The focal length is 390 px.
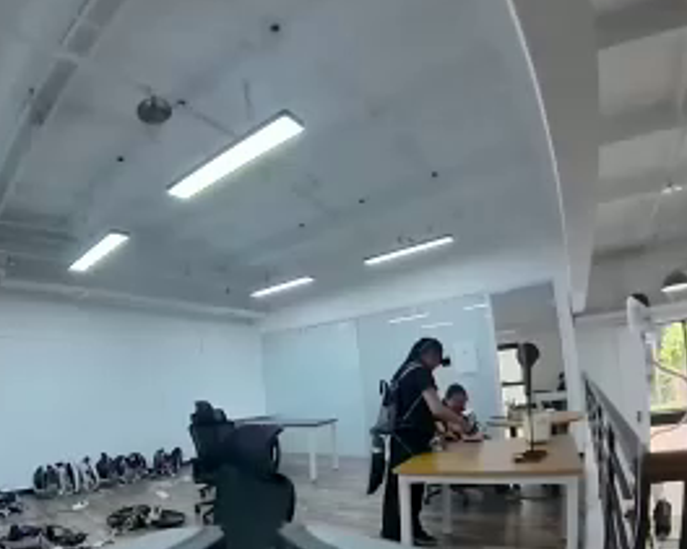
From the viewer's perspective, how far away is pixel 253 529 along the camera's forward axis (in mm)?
1058

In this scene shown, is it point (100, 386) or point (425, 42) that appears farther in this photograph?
point (100, 386)

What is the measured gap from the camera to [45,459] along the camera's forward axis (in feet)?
12.36

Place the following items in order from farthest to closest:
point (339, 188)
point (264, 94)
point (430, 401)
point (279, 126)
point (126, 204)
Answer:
point (339, 188)
point (126, 204)
point (264, 94)
point (430, 401)
point (279, 126)

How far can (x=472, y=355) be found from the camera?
18.096 feet

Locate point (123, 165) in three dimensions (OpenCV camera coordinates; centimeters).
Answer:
(-221.5, -121.1, 365.8)

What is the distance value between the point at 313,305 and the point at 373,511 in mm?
3704

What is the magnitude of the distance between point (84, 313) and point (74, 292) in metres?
0.39

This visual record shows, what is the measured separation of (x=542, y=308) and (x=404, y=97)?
3481 mm

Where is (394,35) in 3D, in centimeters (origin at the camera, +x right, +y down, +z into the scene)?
(43.8, -183.4, 291.6)

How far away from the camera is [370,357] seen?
6045mm

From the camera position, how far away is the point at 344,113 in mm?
3735

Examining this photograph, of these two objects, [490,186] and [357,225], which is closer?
[490,186]

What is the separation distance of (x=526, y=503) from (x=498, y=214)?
11.848 ft

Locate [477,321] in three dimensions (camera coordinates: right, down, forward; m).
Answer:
(1.925, 0.632, 5.627)

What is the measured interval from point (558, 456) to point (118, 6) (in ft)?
11.80

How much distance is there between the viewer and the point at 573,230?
280.5cm

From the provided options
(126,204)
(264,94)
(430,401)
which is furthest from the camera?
(126,204)

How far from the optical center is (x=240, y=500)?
1.17 m

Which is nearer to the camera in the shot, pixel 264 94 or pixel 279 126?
pixel 279 126

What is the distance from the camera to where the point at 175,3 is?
2.20 m

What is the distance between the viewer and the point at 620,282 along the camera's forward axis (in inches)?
229.39

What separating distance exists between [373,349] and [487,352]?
169.1cm
